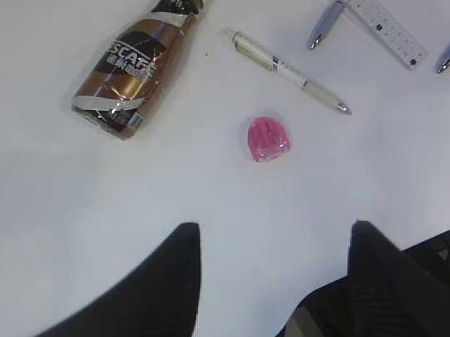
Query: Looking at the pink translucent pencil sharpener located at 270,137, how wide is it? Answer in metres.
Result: 0.038
